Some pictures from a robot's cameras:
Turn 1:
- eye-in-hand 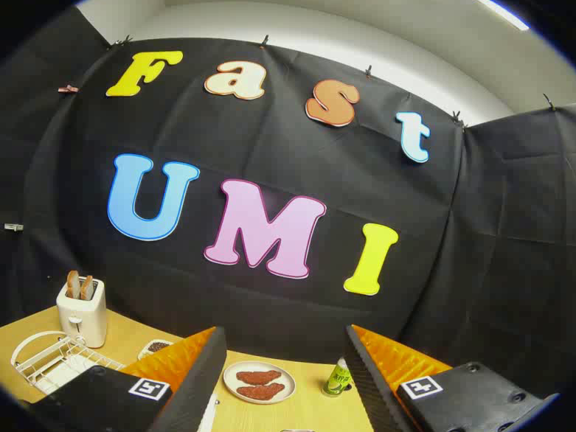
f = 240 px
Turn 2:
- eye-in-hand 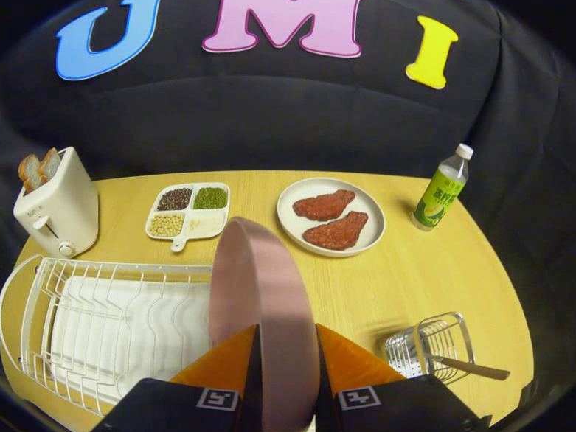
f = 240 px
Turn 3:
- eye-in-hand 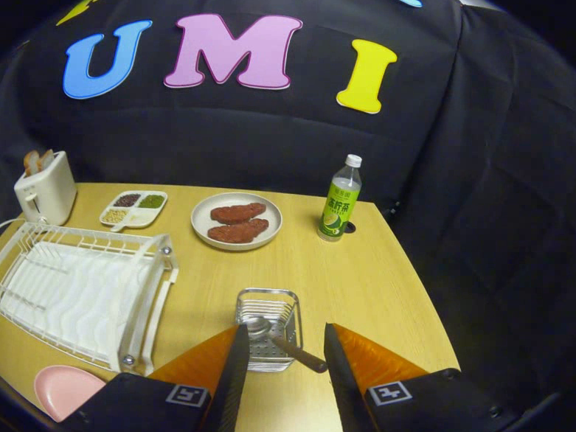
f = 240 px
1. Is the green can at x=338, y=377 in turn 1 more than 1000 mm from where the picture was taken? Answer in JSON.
{"estimate": false}
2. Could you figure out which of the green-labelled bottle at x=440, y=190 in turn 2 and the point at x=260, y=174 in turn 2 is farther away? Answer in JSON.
{"estimate": "point at x=260, y=174 in turn 2"}
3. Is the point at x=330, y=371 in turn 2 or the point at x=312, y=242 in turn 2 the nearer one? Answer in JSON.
{"estimate": "point at x=330, y=371 in turn 2"}
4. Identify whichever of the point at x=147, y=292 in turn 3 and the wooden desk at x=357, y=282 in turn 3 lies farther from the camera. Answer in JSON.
{"estimate": "wooden desk at x=357, y=282 in turn 3"}
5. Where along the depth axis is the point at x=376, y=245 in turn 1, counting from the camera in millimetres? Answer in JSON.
{"estimate_mm": 843}
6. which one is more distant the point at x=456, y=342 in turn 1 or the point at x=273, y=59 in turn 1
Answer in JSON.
{"estimate": "point at x=273, y=59 in turn 1"}
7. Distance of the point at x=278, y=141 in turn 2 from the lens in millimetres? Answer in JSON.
{"estimate_mm": 575}
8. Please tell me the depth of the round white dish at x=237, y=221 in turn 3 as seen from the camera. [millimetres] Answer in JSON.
{"estimate_mm": 512}
